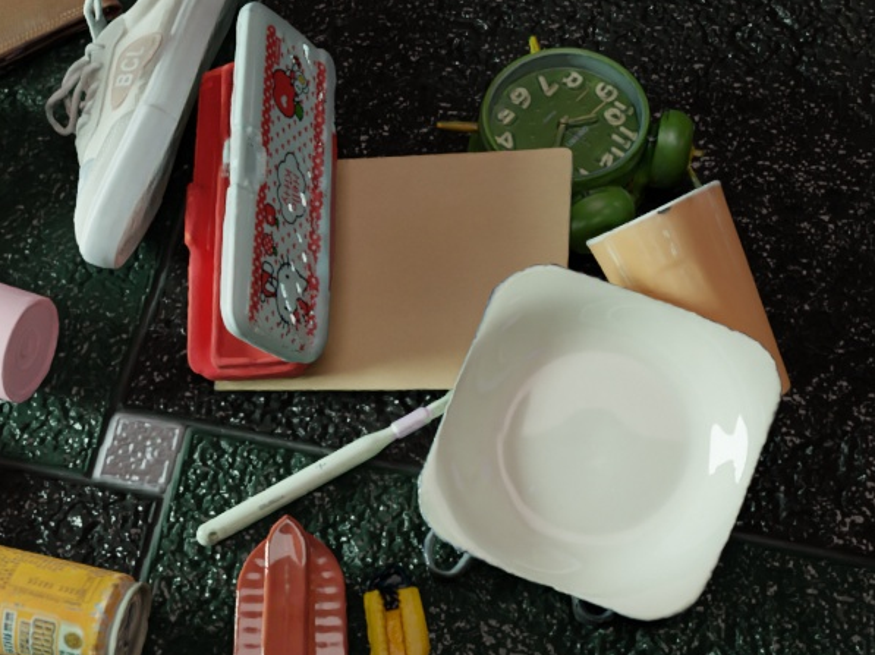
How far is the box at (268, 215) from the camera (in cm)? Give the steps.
Endpoints: (258, 3), (246, 380)
True size ≈ 21.6 cm
Size in pixels = √((258 − 246)² + (380 − 3)²) = 377 px
Focal length ≈ 1340 px
Distance from the camera = focal length × true size / size in pixels = 1340 × 21.6 / 377 = 76.8 cm
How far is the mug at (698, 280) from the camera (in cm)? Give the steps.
Endpoints: (711, 181), (787, 392)
True size ≈ 12.5 cm
Size in pixels = √((787 − 711)² + (392 − 181)²) = 224 px
Distance from the camera = focal length × true size / size in pixels = 1340 × 12.5 / 224 = 74.8 cm
